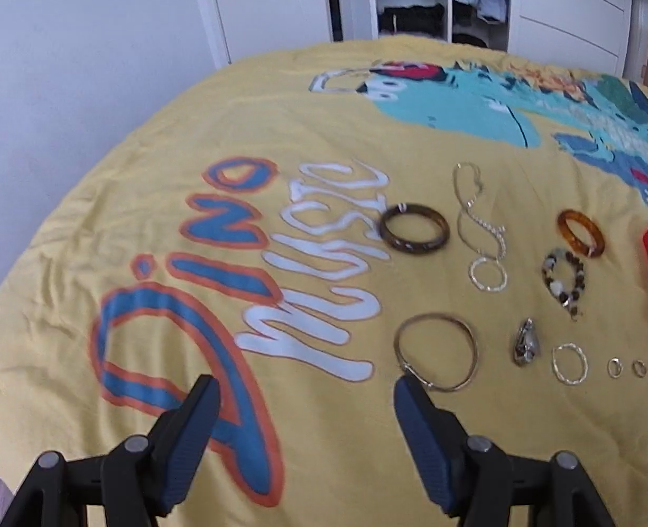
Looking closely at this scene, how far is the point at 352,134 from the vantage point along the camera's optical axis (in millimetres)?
474

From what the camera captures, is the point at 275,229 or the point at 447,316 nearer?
the point at 447,316

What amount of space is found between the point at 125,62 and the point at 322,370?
1.842 metres

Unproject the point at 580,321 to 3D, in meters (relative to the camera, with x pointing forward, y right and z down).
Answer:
(0.240, 0.251, 0.049)

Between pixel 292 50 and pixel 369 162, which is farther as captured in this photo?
pixel 292 50

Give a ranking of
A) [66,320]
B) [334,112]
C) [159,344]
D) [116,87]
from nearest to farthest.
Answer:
[159,344] < [66,320] < [334,112] < [116,87]

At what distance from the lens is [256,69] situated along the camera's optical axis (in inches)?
33.82

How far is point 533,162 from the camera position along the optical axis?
1.350 feet

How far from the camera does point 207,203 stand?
1.266 ft

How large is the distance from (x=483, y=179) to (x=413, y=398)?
377 mm

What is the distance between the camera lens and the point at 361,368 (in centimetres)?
22.8

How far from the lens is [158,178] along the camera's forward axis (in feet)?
1.506

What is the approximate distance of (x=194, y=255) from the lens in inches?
12.56

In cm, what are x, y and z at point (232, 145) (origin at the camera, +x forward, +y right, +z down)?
(48.4, -14.3, -19.1)

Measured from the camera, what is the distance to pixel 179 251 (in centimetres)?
32.7

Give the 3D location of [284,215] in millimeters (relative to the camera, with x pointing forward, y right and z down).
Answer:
(352, -43, -53)

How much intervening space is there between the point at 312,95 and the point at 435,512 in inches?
27.17

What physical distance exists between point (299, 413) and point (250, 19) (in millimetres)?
2311

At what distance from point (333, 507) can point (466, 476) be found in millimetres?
146

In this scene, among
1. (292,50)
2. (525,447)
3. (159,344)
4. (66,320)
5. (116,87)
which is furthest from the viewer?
(116,87)

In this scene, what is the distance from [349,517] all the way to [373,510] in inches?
0.64

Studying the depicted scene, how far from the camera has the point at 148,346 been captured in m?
0.250
